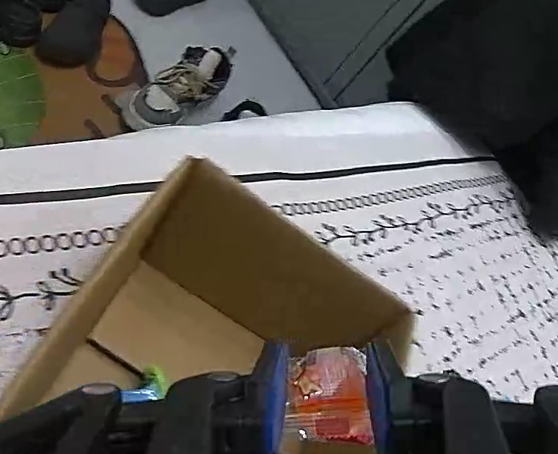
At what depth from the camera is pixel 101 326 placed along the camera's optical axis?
11.71 inches

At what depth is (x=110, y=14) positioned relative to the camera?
1166mm

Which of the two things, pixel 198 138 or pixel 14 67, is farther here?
pixel 14 67

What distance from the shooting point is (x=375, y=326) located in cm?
31.2

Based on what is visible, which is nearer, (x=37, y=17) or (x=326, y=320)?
(x=326, y=320)

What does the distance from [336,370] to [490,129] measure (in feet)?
1.752

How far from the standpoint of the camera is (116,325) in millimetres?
304

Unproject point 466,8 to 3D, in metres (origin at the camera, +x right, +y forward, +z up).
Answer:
(0.246, 0.681, 0.291)

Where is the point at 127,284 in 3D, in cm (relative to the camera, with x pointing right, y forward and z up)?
(-8.9, 32.3, -3.4)

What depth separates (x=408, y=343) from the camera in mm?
286

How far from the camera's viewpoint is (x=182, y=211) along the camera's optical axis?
1.009 ft

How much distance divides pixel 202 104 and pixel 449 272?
29.70 inches

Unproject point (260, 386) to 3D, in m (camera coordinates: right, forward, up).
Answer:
(-0.004, 0.108, -0.031)

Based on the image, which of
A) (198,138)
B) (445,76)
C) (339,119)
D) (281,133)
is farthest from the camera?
(445,76)

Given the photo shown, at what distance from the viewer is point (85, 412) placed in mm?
88

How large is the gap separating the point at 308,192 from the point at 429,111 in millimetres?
270

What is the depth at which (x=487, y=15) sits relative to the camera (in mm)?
620

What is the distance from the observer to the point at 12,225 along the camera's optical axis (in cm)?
30.4

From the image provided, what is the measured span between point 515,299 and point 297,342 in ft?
0.932

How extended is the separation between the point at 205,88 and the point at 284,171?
0.667m

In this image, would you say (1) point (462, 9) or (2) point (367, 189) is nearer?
(2) point (367, 189)

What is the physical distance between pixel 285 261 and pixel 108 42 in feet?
3.203

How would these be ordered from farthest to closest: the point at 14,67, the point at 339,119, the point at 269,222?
the point at 14,67 > the point at 339,119 > the point at 269,222
